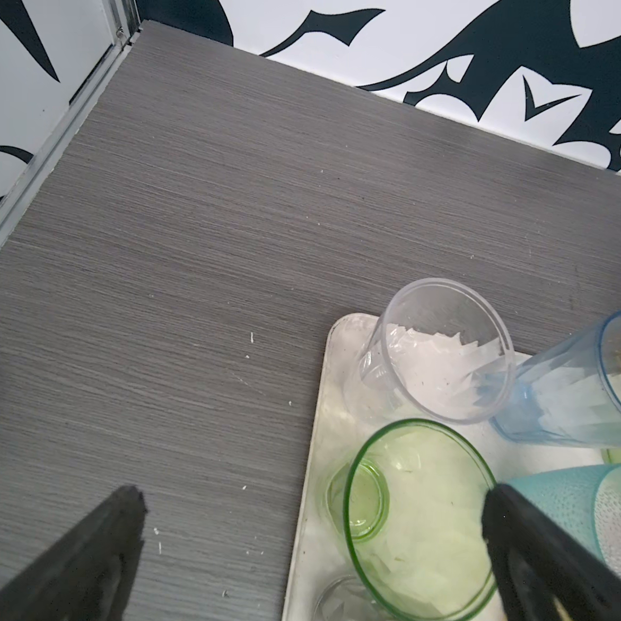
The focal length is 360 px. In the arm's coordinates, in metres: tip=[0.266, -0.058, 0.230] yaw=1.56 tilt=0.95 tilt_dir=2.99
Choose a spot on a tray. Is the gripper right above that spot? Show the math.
Tray: pixel (321, 562)
Where the gripper would land: (258, 501)
Offset right in the image ≈ 0.049 m
Offset up in the image ≈ -0.038 m
Image right, in the arm's axes = (cos(yaw), sin(yaw)) = (cos(1.56), sin(1.56)) = (0.011, 1.000)
Image up, in the arm's axes = (-sin(yaw), cos(yaw)) = (-1.000, 0.011)
Move = offset right × image right + offset up × image up = 0.049 × (0.011, 1.000) + (-0.038) × (-1.000, 0.011) = (0.039, 0.049) m
Target = tip + move = (0.266, -0.058) + (0.039, 0.049) = (0.305, -0.009) m
Distance to move = √(0.039² + 0.049²) = 0.063 m
Lined up (within 0.02 m)? 0.063 ≥ 0.02, so no
